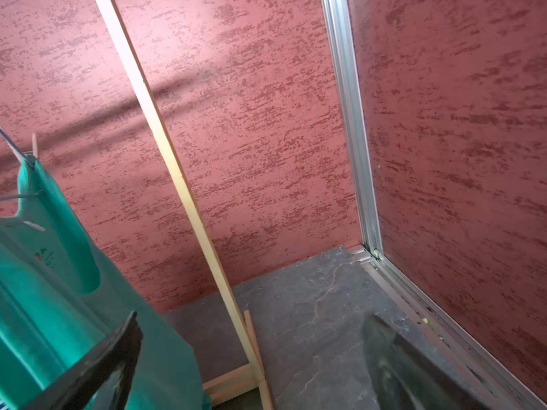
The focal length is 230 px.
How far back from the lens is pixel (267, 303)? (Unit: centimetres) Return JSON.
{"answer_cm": 54.2}

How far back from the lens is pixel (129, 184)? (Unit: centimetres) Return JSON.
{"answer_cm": 49.4}

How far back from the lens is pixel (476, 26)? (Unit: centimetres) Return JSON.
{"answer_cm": 26.2}

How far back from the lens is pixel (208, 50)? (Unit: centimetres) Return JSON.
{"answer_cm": 44.4}

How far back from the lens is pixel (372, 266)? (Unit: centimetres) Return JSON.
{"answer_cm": 58.7}

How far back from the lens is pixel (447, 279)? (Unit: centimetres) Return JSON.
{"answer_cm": 44.3}

